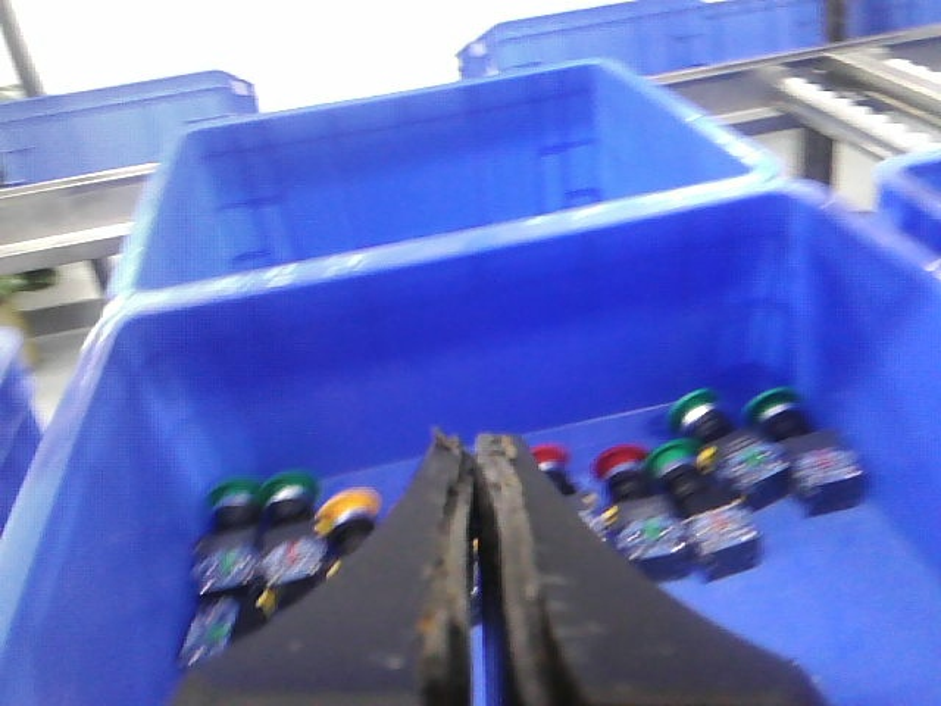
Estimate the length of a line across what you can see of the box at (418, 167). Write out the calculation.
Actual size: about 43.2 cm
Opposite edges: (136, 215), (711, 119)
Size in pixels = sqrt((711 - 136)^2 + (215 - 119)^2) = 583 px
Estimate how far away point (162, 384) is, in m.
0.421
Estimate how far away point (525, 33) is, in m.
1.417
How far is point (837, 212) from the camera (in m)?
0.410
